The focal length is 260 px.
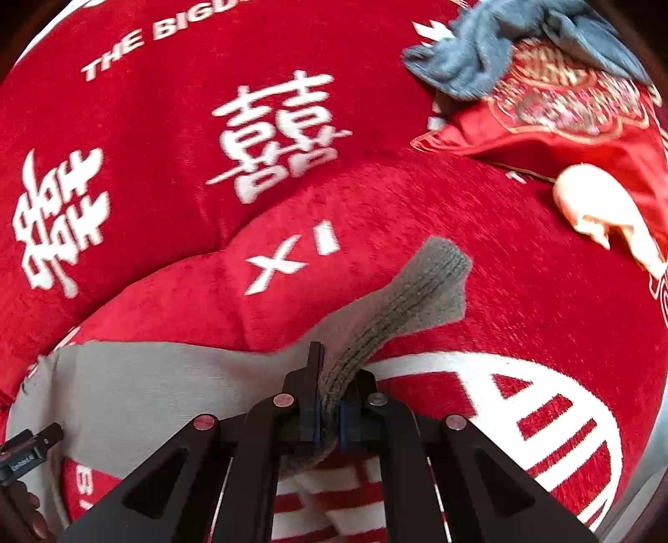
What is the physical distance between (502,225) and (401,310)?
0.175 m

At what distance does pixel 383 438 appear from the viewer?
0.066m

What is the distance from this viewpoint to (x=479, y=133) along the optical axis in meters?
0.251

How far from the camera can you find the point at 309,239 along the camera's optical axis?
25.8 cm

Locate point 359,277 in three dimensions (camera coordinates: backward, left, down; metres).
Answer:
(-0.206, -0.025, -0.006)

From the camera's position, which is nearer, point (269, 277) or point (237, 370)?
point (237, 370)

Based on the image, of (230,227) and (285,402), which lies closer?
(285,402)

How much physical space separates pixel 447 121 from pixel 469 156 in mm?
124

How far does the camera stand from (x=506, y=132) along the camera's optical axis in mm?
217

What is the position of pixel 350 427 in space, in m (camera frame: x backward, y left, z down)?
(-0.072, -0.007, 0.045)

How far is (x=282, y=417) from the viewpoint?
2.86 inches

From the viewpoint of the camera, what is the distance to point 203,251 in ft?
1.038

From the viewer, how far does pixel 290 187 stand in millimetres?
315

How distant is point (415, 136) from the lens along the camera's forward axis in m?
0.338

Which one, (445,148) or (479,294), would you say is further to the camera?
(445,148)

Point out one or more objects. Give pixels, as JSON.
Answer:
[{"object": "red embroidered cloth", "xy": [564, 113]}, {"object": "blue-grey cloth", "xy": [480, 59]}]

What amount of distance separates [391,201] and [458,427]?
23.4 cm

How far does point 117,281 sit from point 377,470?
362 millimetres
